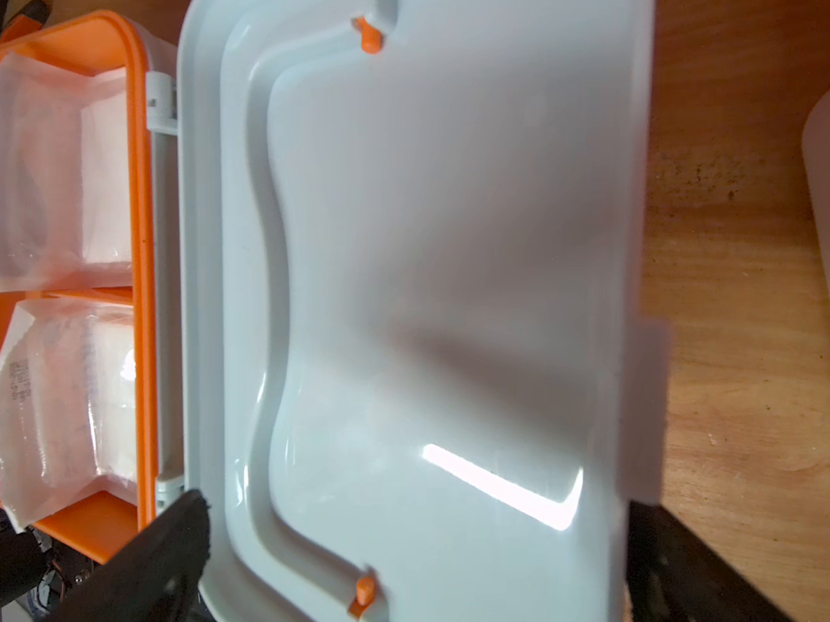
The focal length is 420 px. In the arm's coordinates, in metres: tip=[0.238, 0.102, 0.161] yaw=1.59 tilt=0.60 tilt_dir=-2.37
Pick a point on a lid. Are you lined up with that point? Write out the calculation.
Lid: pixel (424, 425)
Going straight down, the gripper lands at: (459, 457)
Error right in the image ≈ -0.011 m
Error up in the image ≈ 0.007 m
Image right, in the arm's axes = (cos(yaw), sin(yaw)) = (cos(1.59), sin(1.59)) = (-0.019, 1.000)
Image up, in the arm's axes = (-sin(yaw), cos(yaw)) = (-1.000, -0.019)
Move = error right × image right + error up × image up = -0.011 × (-0.019, 1.000) + 0.007 × (-1.000, -0.019) = (-0.007, -0.011) m
Goal = tip + move = (0.238, 0.102) + (-0.007, -0.011) = (0.231, 0.091) m
Length of the move = √((-0.007)² + (-0.011)²) = 0.013 m
Lined up (within 0.02 m)? 0.013 < 0.02, so yes
